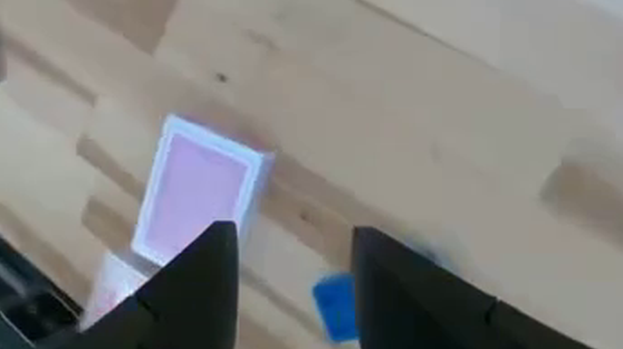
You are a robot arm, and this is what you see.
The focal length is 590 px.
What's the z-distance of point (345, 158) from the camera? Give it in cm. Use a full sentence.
Point (345, 158) sits 32.6 centimetres from the camera.
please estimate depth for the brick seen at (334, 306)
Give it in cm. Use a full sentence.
Along the camera's viewing axis, the brick seen at (334, 306) is 31.5 centimetres out.
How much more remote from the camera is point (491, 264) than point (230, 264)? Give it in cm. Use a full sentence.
Relative to the camera, point (491, 264) is deeper than point (230, 264) by 21.8 centimetres.
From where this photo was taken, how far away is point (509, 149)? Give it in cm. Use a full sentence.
Point (509, 149) lies at roughly 29.7 centimetres from the camera.
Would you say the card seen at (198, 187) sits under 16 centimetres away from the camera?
No
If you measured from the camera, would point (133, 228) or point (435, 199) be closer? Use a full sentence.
Checking point (133, 228) against point (435, 199), the one with less depth is point (435, 199).
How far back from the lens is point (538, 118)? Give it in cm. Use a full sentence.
Point (538, 118) has a depth from the camera of 29.1 centimetres.
